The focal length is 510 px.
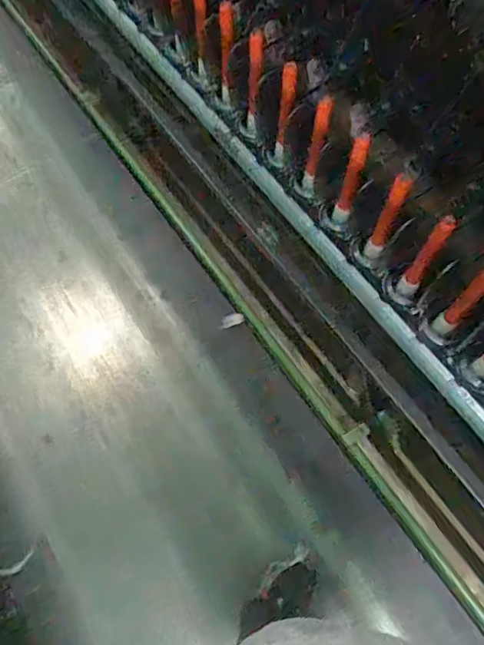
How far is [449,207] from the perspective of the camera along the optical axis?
1.875 ft

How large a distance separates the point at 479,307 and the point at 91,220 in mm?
1299

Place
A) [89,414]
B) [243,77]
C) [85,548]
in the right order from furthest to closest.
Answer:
[89,414] → [85,548] → [243,77]

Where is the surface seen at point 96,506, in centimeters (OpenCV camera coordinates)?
(-34.3, 43.4, 121.0)

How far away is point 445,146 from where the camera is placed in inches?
21.25

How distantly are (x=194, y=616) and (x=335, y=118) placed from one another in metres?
1.014

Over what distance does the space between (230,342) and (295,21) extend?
88.1cm

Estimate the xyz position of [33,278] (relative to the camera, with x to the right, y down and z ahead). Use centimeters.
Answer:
(-60.2, -12.7, 148.0)

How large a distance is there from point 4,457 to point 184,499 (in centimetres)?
45.6

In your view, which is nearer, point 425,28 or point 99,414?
point 425,28

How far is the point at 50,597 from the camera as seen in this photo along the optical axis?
1126 millimetres

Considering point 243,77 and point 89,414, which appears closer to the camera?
point 243,77

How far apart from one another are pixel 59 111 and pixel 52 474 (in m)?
1.110

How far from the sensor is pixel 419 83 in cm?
52.5

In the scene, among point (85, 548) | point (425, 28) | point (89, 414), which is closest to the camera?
point (425, 28)

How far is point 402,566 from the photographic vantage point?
121.1 cm

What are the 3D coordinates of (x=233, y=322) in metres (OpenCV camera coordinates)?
(-0.024, 0.001, 1.378)

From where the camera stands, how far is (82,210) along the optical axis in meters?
1.636

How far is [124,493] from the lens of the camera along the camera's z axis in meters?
1.216

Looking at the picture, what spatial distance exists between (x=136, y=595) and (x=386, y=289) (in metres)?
0.894

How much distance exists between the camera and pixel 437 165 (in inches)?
21.96

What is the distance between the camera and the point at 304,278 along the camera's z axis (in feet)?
2.704

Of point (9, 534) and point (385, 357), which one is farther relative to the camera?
point (9, 534)
